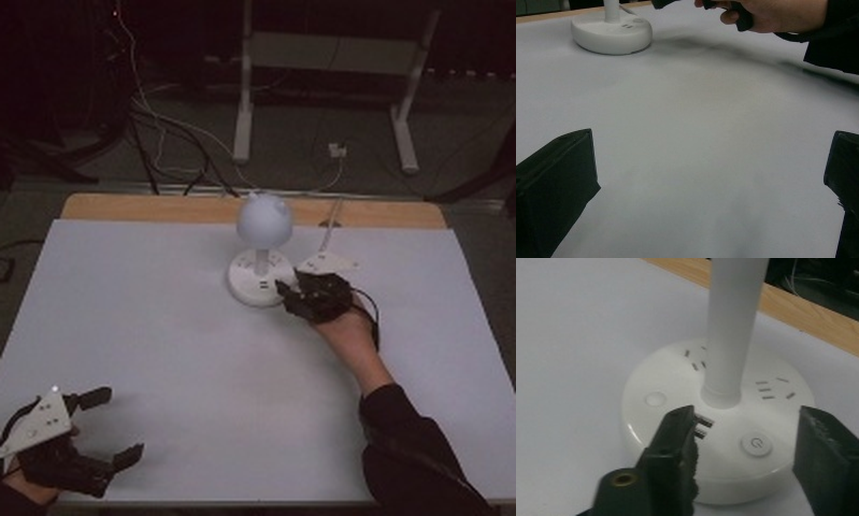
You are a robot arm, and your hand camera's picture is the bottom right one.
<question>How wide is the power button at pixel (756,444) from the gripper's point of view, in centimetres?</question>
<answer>Around 1.6 centimetres, I'd say.</answer>
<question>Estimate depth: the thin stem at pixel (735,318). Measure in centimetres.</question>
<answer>That's 12.8 centimetres.</answer>
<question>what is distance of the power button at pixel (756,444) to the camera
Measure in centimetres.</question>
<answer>Looks like 15.4 centimetres.</answer>
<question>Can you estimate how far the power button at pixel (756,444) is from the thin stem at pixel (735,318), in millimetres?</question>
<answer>I'd say 64 millimetres.</answer>
